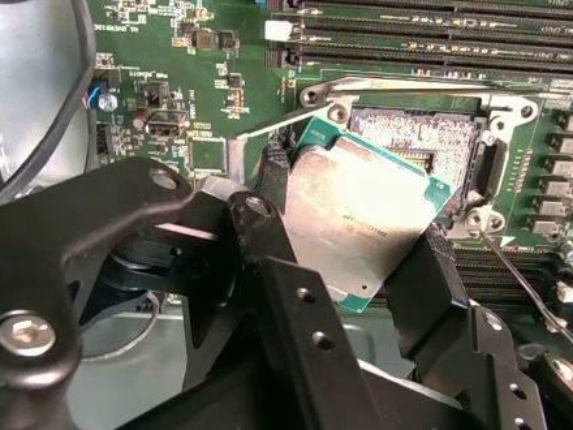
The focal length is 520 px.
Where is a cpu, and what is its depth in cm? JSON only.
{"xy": [361, 213], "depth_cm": 14.5}
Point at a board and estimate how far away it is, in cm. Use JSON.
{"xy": [179, 31], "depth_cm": 20.7}
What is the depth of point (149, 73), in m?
0.22
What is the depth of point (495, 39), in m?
0.21
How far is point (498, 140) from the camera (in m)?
0.23
